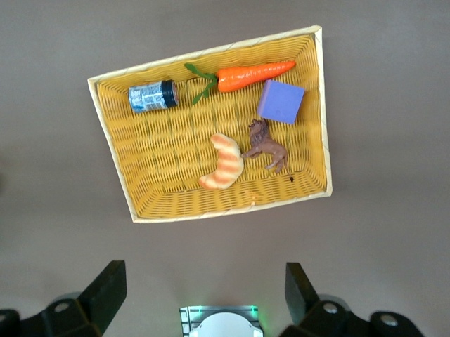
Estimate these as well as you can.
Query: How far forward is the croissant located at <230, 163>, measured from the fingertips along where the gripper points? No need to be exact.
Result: Approx. 36 centimetres
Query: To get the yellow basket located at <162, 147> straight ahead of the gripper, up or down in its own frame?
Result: Up
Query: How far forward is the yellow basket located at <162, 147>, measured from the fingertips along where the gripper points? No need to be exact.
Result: Approx. 39 centimetres
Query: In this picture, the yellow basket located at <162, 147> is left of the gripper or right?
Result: Left
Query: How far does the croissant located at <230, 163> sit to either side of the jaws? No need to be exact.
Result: Right by 2 centimetres
